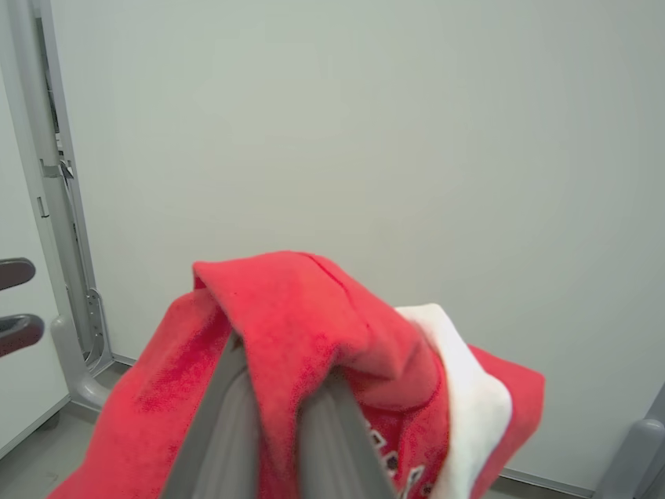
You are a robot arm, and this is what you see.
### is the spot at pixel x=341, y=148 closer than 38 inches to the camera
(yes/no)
Yes.

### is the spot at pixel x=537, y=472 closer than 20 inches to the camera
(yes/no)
No.

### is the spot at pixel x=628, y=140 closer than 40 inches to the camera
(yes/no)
Yes.

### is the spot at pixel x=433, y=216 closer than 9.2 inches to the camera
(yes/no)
No.

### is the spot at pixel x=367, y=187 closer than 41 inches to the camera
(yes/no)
Yes.

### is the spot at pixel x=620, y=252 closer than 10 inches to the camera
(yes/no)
No.

